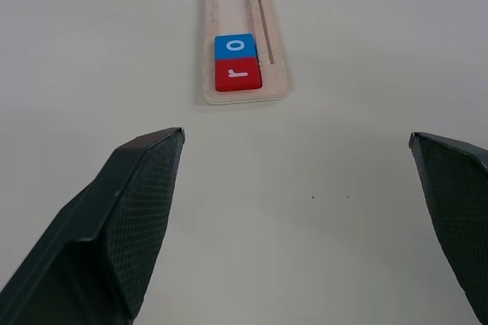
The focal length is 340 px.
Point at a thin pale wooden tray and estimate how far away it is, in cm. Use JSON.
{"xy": [238, 8], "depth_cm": 34.3}
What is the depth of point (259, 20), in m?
0.326
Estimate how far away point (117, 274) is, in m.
0.062
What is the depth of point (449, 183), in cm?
8.1
